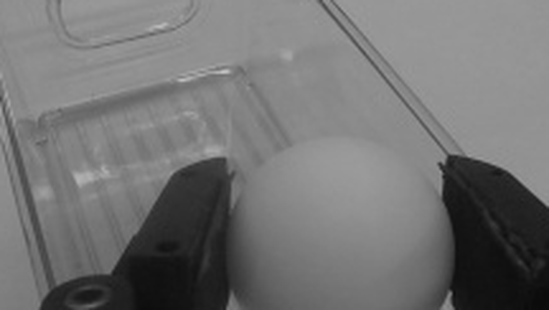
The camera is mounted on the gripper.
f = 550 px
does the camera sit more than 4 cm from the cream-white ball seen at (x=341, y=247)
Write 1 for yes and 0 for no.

1

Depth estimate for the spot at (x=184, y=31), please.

The camera is 23.1 cm from the spot at (x=184, y=31).

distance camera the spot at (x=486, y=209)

Depth: 8.3 cm.

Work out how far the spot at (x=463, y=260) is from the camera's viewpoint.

Maybe 8.8 cm.

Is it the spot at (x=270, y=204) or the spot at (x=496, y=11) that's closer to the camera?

The spot at (x=270, y=204) is closer.

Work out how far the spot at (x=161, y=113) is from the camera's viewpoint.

Looks like 23.6 cm.

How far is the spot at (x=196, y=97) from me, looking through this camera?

It's roughly 24.3 cm from the lens.

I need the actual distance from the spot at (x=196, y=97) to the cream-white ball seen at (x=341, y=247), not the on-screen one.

Close to 16.8 cm.

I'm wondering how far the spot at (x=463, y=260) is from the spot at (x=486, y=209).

About 1.0 cm apart.

